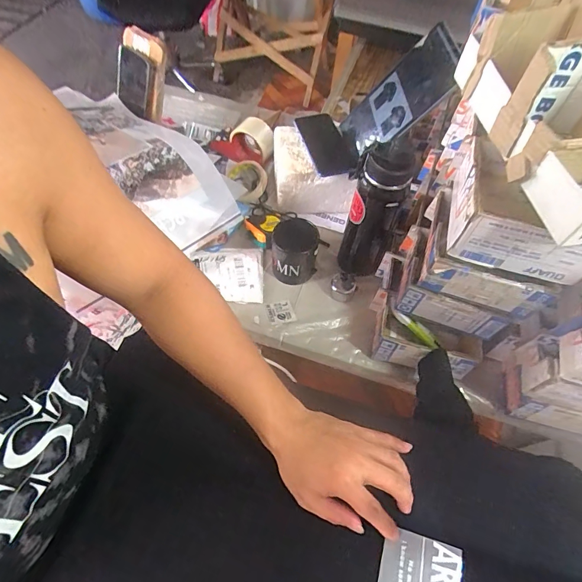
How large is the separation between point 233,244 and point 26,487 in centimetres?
54.8

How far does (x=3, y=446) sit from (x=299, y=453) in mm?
253

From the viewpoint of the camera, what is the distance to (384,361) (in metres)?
0.666

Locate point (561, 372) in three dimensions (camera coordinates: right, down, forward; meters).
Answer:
(0.341, 0.102, 0.484)

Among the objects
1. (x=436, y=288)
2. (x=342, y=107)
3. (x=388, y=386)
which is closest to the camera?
(x=436, y=288)

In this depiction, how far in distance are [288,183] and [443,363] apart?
44.0cm

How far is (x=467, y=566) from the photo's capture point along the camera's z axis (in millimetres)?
402

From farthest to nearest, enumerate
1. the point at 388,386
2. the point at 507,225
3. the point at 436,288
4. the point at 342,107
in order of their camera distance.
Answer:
the point at 342,107 > the point at 388,386 > the point at 436,288 > the point at 507,225

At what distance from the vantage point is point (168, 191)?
64.7 centimetres

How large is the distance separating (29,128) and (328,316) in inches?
22.21

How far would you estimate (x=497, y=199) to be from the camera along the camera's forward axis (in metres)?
0.484

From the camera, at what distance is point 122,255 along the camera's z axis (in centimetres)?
33.9

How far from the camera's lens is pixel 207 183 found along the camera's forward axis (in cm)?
68.9

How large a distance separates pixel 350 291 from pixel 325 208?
0.706ft

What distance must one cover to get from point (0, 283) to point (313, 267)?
0.558 metres

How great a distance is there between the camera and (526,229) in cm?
41.1

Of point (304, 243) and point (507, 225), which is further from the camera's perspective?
point (304, 243)

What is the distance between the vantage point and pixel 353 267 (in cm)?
81.3

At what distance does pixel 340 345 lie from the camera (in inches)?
26.78

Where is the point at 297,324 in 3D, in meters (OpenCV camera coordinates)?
(0.012, 0.060, 0.694)

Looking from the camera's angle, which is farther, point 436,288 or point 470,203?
point 436,288

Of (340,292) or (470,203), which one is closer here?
(470,203)

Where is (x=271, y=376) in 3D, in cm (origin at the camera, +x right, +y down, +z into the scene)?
(-2.3, 9.7, 43.6)
